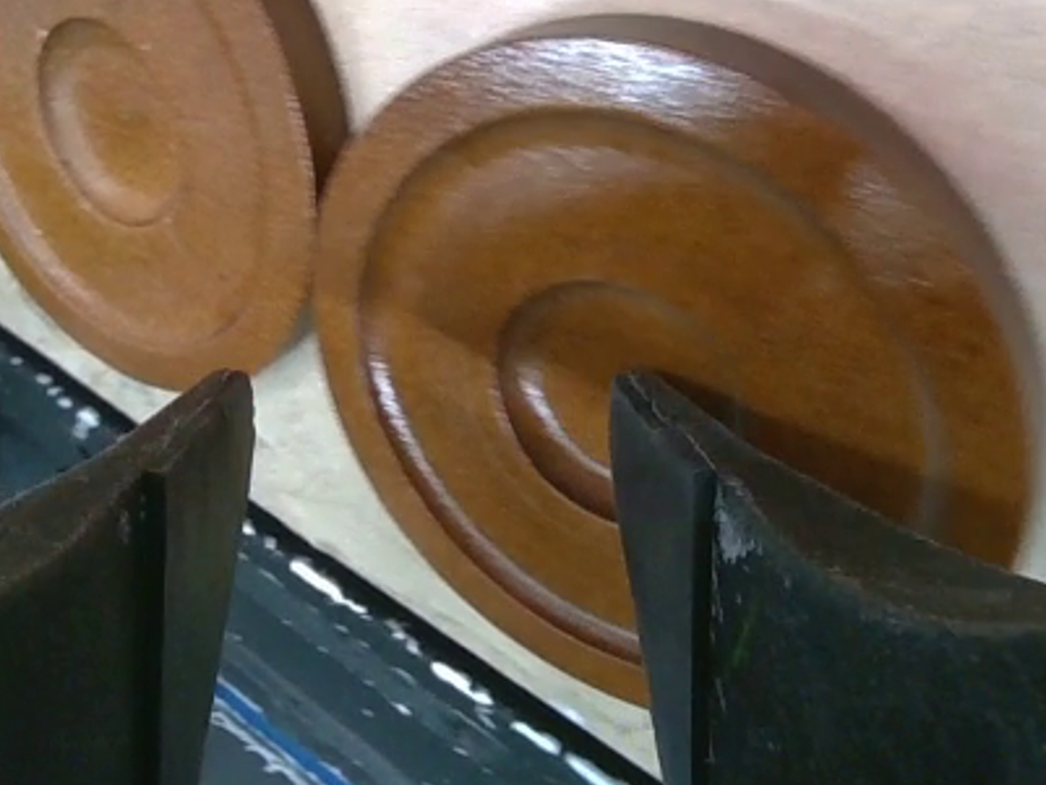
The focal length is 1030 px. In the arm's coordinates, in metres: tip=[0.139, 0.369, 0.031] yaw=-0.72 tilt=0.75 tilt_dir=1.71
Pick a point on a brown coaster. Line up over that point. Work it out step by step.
Brown coaster: pixel (593, 199)
Going straight down, the gripper lands at: (482, 357)
Offset right in the picture ≈ 0.018 m
Offset up in the picture ≈ 0.030 m
Picture right, in the arm's axes = (cos(yaw), sin(yaw)) = (cos(-0.72), sin(-0.72)) = (0.752, -0.659)
Picture up, in the arm's axes = (-sin(yaw), cos(yaw)) = (0.659, 0.752)
Move = offset right * picture right + offset up * picture up = 0.018 * (0.752, -0.659) + 0.030 * (0.659, 0.752) = (0.033, 0.011) m
Goal = tip + move = (0.139, 0.369) + (0.033, 0.011) = (0.172, 0.380) m
Distance to move = sqrt(0.033^2 + 0.011^2) = 0.035 m
Lined up already (within 0.02 m)? 0.035 >= 0.02, so no
